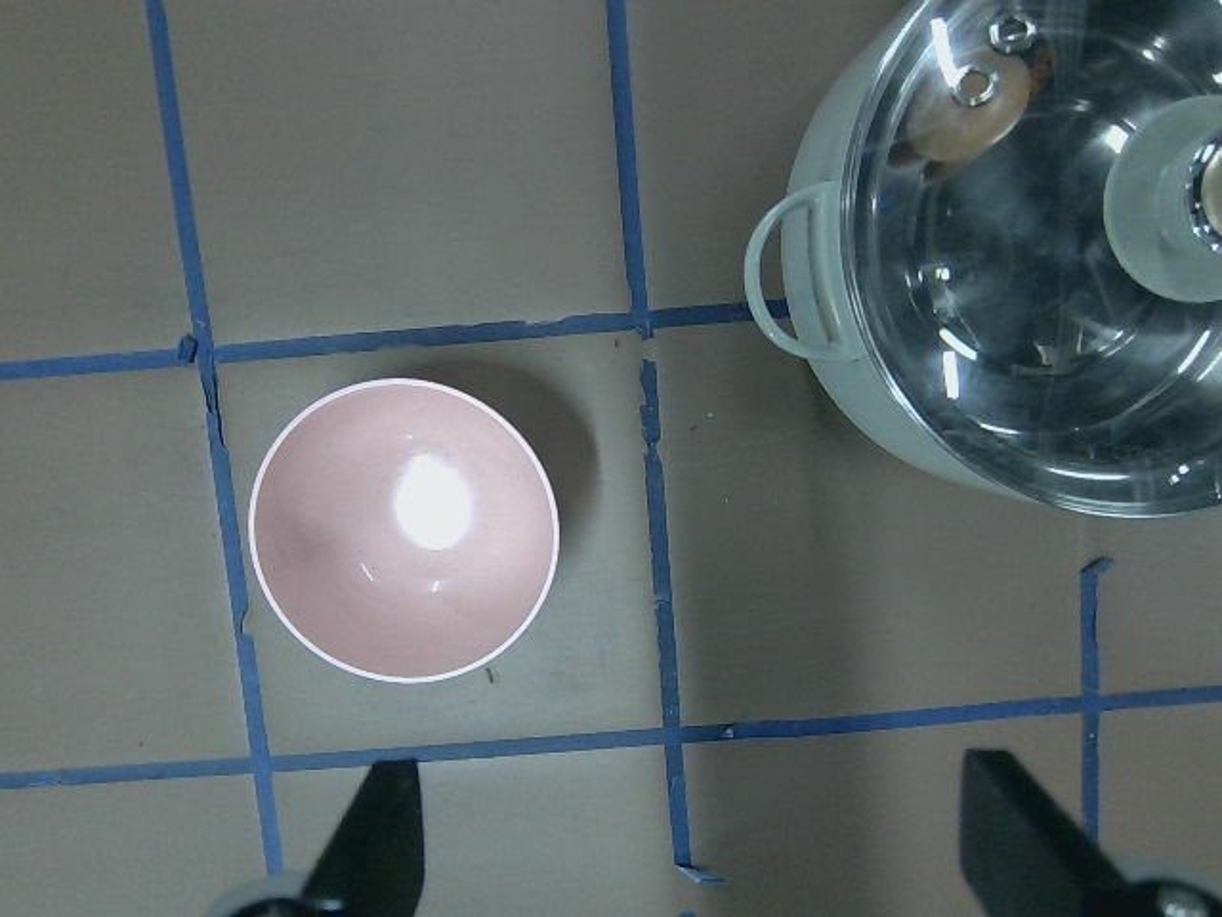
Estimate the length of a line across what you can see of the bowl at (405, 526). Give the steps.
Actual size ~ 14.6 cm
Edges: (403, 379), (403, 681)
Size in pixels = 681 - 379 = 302 px
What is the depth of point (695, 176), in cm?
46.6
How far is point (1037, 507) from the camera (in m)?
0.487
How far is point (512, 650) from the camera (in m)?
0.502
